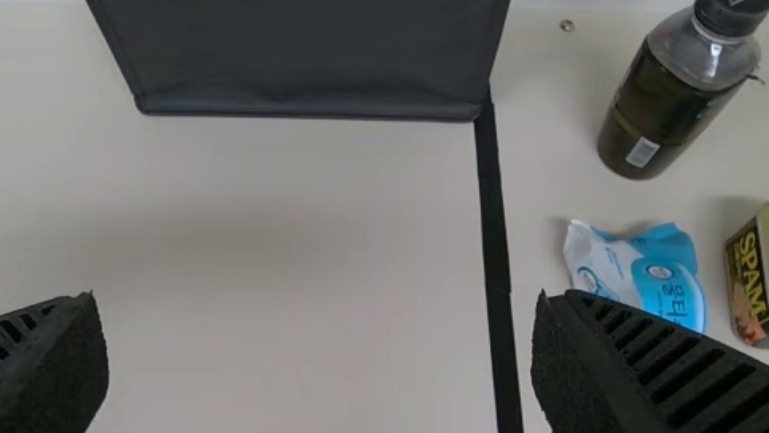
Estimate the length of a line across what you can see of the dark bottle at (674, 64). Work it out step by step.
True span ≈ 7.1 cm
Endpoints: (645, 38), (723, 106)
Span in the image = √((723 − 645)² + (106 − 38)²) = 103 px
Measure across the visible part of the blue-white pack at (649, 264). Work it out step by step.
True span ≈ 9.4 cm
Endpoints: (567, 235), (697, 281)
Span in the image = √((697 − 567)² + (281 − 235)²) = 138 px
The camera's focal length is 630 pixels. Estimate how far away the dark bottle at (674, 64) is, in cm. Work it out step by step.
Distance from the camera = focal length × true span ÷ span in the image = 630 × 7.1 ÷ 103 = 43.4 cm
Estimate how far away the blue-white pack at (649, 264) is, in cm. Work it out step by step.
Distance from the camera = focal length × true span ÷ span in the image = 630 × 9.4 ÷ 138 = 42.9 cm
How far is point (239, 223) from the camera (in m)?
0.492
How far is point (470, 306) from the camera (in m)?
0.466
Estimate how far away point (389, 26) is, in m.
0.450
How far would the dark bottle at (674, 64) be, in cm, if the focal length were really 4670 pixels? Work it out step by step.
Distance from the camera = focal length × true span ÷ span in the image = 4670 × 7.1 ÷ 103 = 321.9 cm
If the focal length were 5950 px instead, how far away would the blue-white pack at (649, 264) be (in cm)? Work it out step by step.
Distance from the camera = focal length × true span ÷ span in the image = 5950 × 9.4 ÷ 138 = 405.3 cm
